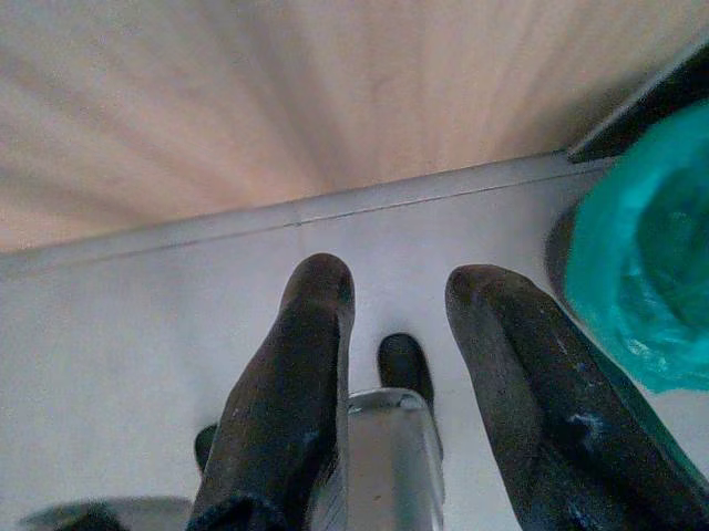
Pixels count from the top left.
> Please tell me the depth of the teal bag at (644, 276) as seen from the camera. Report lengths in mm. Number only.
389
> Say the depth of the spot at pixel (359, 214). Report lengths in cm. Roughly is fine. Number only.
67
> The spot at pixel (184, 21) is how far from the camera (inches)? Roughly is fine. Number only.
10
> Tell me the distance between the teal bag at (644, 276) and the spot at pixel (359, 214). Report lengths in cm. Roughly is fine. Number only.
38
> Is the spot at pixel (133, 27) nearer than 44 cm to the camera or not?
yes
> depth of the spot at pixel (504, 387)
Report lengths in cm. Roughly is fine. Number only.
7
